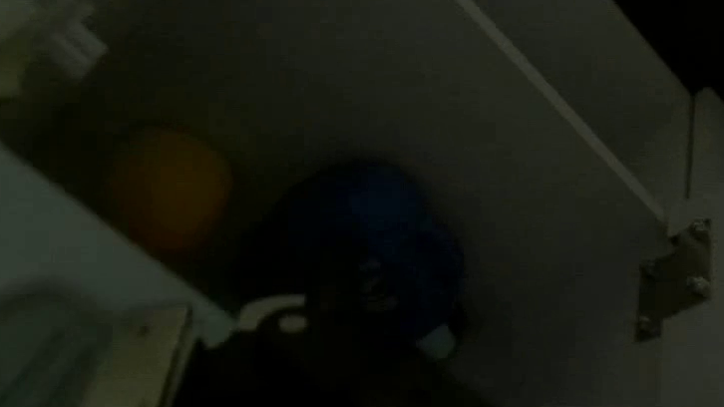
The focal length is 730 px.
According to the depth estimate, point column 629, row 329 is 30.5 centimeters from the camera.
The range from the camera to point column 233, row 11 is 33.5 centimeters.
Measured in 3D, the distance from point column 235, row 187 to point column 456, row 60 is 16.3 centimeters.
